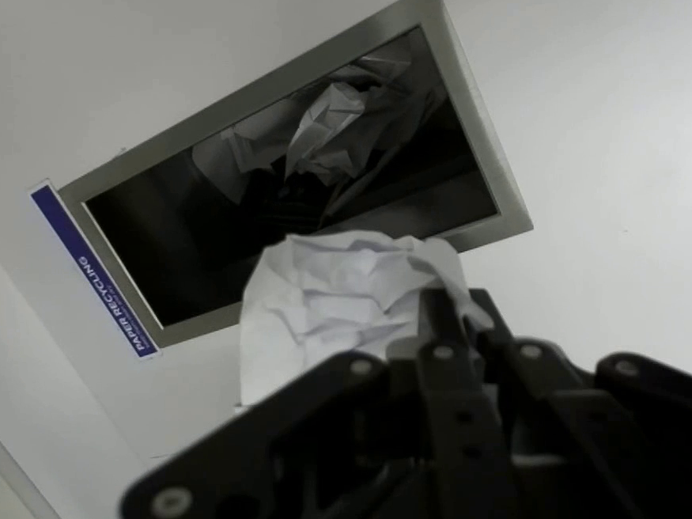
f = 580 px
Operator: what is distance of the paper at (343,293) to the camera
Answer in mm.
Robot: 185 mm
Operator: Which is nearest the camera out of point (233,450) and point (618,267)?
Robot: Point (233,450)
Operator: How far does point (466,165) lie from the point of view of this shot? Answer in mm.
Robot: 376 mm
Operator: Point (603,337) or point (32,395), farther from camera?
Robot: Point (32,395)
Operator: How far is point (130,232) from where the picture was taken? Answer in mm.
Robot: 489 mm
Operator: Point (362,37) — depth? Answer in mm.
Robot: 361 mm
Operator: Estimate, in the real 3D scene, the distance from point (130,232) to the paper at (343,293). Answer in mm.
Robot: 356 mm
